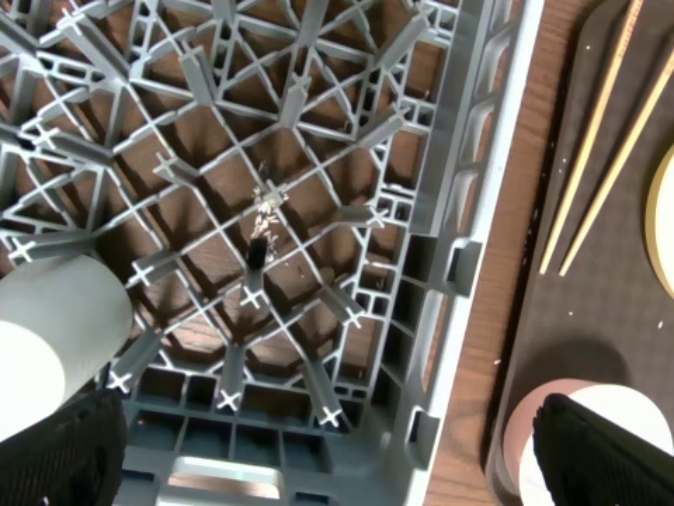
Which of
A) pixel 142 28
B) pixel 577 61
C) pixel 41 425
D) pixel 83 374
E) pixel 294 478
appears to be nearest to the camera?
pixel 41 425

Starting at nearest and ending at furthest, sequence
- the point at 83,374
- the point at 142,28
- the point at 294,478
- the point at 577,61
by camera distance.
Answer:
the point at 83,374 → the point at 294,478 → the point at 142,28 → the point at 577,61

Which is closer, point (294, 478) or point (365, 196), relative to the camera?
point (294, 478)

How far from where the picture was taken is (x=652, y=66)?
0.352m

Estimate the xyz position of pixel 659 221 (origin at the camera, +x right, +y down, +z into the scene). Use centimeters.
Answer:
(25.1, -2.5, 35.5)

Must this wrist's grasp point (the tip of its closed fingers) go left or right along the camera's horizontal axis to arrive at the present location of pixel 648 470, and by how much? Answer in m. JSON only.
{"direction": "right", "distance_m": 0.046}

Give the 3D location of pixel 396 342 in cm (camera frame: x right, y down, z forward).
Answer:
(4.2, 6.3, 32.1)

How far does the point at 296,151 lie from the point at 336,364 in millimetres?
150

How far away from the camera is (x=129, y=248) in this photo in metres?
0.297

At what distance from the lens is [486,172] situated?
238mm

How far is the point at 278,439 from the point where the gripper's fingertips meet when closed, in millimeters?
227

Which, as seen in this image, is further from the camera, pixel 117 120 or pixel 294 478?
pixel 117 120

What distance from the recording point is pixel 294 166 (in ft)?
1.019

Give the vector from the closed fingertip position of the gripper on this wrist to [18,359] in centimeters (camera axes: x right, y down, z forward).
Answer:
(-14.4, 1.5, 11.0)

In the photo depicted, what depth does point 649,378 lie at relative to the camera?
1.229ft

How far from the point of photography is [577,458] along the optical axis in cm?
8.1

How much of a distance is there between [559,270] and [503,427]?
5.08 inches

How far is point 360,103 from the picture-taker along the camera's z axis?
0.306 metres

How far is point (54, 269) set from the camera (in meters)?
0.248

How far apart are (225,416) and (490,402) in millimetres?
199

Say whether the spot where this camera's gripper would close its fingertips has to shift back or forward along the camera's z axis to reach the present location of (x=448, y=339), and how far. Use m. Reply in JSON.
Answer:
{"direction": "forward", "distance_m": 0.144}

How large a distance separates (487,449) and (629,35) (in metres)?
0.330

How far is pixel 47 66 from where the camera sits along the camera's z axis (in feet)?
0.903

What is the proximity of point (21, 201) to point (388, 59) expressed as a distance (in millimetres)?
244

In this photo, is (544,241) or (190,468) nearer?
(190,468)

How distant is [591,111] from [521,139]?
0.061 metres

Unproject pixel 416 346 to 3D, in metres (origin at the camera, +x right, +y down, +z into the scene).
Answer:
(0.047, 0.056, 0.274)
